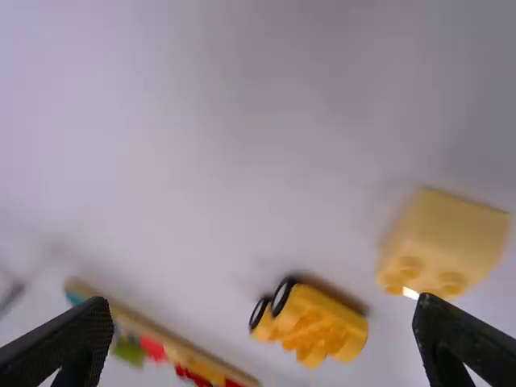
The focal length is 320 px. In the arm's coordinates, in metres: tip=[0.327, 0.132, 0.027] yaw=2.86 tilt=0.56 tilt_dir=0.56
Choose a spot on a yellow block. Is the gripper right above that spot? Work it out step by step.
Yellow block: pixel (445, 245)
Where the gripper would land: (318, 174)
Offset right in the image ≈ 0.052 m
Offset up in the image ≈ -0.005 m
Image right, in the arm's axes = (cos(yaw), sin(yaw)) = (cos(2.86), sin(2.86)) = (-0.961, 0.278)
Image up, in the arm's axes = (-sin(yaw), cos(yaw)) = (-0.278, -0.961)
Move = offset right × image right + offset up × image up = 0.052 × (-0.961, 0.278) + (-0.005) × (-0.278, -0.961) = (-0.049, 0.019) m
New position = tip + move = (0.327, 0.132) + (-0.049, 0.019) = (0.278, 0.151) m
Length of the move = √((-0.049)² + 0.019²) = 0.053 m
Lined up (within 0.02 m)? 0.053 ≥ 0.02, so no
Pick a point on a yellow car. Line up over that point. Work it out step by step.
Yellow car: pixel (316, 326)
Where the gripper would land: (318, 174)
Offset right in the image ≈ 0.018 m
Offset up in the image ≈ -0.107 m
Image right, in the arm's axes = (cos(yaw), sin(yaw)) = (cos(2.86), sin(2.86)) = (-0.961, 0.278)
Image up, in the arm's axes = (-sin(yaw), cos(yaw)) = (-0.278, -0.961)
Move = offset right × image right + offset up × image up = 0.018 × (-0.961, 0.278) + (-0.107) × (-0.278, -0.961) = (0.012, 0.108) m
New position = tip + move = (0.327, 0.132) + (0.012, 0.108) = (0.339, 0.240) m
Length of the move = √(0.012² + 0.108²) = 0.109 m
Already lined up (within 0.02 m)? 0.109 ≥ 0.02, so no
